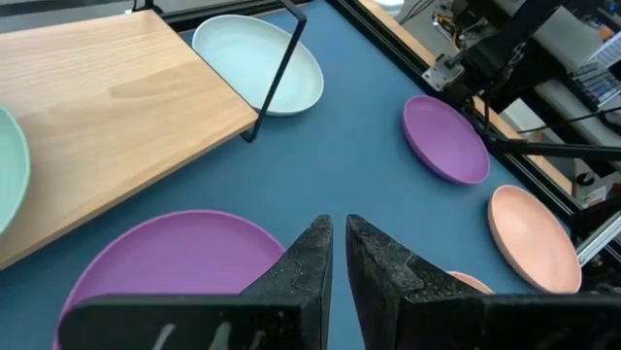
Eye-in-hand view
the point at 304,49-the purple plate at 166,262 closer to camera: The purple plate at 166,262.
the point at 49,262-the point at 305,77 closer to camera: The point at 49,262.
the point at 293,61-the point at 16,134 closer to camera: The point at 16,134.
